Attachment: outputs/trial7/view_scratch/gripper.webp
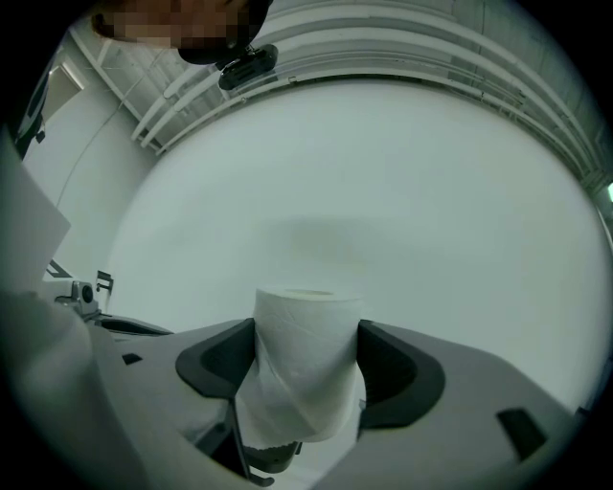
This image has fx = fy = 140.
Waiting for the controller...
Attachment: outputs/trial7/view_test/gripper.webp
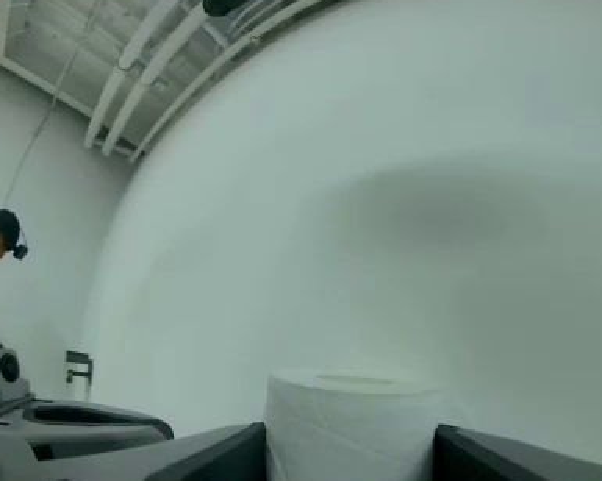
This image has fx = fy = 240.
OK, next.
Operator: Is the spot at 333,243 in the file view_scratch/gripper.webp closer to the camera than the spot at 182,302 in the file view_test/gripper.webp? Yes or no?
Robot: Yes.
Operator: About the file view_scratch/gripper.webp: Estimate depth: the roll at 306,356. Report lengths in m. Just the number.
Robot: 0.08
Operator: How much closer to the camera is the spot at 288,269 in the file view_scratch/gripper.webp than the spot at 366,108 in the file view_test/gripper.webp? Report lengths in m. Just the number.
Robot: 0.08
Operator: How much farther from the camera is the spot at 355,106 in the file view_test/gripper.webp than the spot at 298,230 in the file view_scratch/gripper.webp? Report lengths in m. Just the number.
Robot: 0.07
